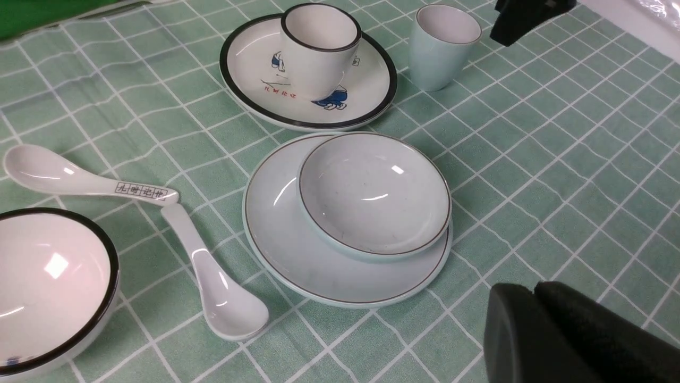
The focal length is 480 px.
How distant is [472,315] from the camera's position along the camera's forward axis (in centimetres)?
39.7

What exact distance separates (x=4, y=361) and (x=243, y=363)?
0.15 metres

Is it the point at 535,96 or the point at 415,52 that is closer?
the point at 415,52

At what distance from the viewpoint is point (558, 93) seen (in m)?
0.60

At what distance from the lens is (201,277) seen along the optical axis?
0.37 metres

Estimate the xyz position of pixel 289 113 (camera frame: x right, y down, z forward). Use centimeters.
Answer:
(-5.3, -8.6, 49.1)

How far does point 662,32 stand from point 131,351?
84.5 cm

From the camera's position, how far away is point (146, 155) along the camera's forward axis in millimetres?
437

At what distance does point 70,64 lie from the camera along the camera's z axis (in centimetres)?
48.7

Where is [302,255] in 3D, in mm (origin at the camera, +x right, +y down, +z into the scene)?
(-33, 48, 395)

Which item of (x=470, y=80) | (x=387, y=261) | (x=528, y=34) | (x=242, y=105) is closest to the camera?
(x=387, y=261)

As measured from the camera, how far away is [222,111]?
488mm

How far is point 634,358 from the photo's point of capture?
0.265 feet

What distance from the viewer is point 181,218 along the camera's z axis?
394mm

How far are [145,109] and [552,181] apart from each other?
419 mm

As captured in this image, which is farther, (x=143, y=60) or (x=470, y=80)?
(x=470, y=80)

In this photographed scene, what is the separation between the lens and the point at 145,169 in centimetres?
42.7

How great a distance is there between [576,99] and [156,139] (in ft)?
1.63

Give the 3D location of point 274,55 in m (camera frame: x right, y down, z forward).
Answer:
(-0.075, -0.159, 0.541)

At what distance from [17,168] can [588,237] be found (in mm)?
509

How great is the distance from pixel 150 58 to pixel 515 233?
41.6 centimetres

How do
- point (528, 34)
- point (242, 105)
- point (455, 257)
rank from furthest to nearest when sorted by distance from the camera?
point (528, 34) → point (242, 105) → point (455, 257)

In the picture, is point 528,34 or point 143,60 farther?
point 528,34
